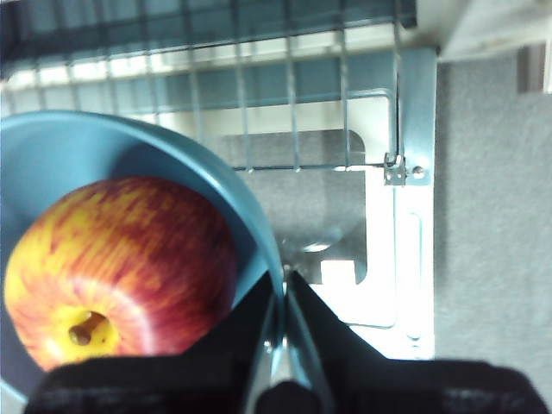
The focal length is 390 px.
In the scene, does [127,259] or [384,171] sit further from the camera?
[384,171]

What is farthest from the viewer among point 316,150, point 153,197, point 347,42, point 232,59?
point 316,150

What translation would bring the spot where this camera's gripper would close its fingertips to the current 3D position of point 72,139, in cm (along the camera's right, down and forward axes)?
(-7.2, -4.9, 0.1)

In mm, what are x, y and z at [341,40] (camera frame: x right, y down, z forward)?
(29, -82, 193)

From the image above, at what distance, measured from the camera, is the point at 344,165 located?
218 mm

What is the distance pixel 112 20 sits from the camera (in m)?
0.241

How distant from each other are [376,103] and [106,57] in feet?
0.548

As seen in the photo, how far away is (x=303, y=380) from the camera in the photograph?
3.62 inches

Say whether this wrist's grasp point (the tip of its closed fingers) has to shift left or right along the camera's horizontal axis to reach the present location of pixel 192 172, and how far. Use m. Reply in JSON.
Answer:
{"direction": "left", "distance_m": 0.032}

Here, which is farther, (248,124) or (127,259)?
(248,124)

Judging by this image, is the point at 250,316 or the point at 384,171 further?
the point at 384,171

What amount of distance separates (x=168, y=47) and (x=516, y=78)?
0.631 feet

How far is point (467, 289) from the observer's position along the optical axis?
240 mm

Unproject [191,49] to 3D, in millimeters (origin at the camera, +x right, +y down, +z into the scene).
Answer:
(-52, -89, 223)

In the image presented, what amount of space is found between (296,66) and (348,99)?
0.033m

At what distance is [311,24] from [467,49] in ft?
0.275

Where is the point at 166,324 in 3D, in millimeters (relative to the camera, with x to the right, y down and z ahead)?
(-34, 35, 114)

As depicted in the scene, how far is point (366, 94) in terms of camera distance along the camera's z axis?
0.642 ft

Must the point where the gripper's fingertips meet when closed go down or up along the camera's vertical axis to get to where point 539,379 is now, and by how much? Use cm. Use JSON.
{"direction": "down", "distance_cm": 8.2}

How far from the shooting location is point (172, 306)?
11.4 cm

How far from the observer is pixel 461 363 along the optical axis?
0.058 metres

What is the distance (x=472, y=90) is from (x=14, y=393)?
0.252 m

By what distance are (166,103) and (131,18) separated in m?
0.056

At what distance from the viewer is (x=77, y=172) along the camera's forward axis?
144mm

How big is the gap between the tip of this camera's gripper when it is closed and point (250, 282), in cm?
1.8

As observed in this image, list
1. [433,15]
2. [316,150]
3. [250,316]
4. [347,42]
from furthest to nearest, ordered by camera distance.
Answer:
1. [316,150]
2. [347,42]
3. [433,15]
4. [250,316]

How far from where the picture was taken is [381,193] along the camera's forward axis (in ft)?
0.670
